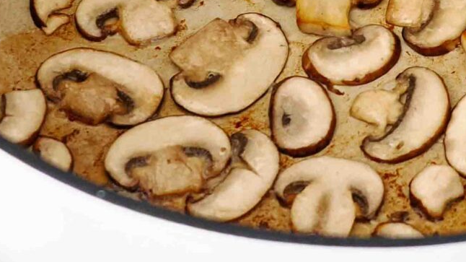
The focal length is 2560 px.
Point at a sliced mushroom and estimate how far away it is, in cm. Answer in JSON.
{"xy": [169, 156], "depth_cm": 70.9}
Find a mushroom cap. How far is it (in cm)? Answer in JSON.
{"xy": [101, 86], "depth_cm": 73.2}
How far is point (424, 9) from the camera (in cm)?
75.7
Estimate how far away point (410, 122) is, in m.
0.725
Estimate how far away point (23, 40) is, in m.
0.757
